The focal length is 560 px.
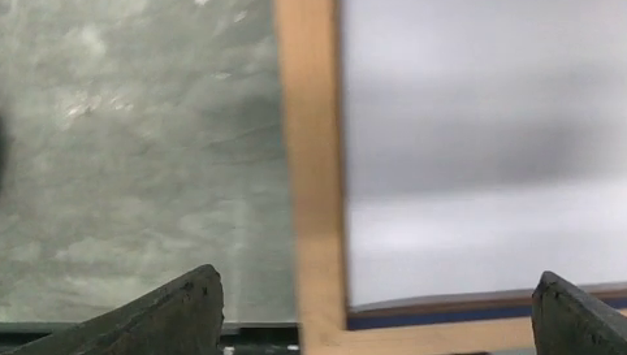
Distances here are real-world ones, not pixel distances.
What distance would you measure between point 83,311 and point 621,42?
0.689 ft

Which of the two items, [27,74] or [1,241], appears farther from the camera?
[1,241]

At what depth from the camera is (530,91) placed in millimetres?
180

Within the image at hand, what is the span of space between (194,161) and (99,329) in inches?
3.69

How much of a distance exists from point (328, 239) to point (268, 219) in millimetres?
27

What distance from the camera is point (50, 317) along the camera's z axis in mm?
218

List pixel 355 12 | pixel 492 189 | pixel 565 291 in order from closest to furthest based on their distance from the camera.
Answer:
pixel 565 291
pixel 355 12
pixel 492 189

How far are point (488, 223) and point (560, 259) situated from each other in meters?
0.04

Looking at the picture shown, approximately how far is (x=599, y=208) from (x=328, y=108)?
0.11 meters

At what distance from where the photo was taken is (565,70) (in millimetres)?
176

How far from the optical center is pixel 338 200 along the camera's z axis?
17.9 cm

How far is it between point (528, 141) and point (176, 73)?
4.58 inches

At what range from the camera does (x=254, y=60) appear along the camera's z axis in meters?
0.18

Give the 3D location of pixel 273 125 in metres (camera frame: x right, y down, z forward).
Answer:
(-0.012, -0.016, 0.186)

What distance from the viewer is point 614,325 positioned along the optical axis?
9.3 cm

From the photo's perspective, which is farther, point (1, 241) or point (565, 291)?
point (1, 241)

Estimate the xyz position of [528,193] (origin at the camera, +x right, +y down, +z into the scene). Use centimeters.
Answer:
(7.8, 0.5, 19.5)

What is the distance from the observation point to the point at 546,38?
0.565ft

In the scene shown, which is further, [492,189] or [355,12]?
[492,189]

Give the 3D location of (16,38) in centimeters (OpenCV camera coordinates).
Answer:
(-8.3, -3.9, 17.6)

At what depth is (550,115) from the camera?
0.18 m

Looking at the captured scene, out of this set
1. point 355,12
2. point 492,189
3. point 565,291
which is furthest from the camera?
point 492,189

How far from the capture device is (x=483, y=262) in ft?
0.68
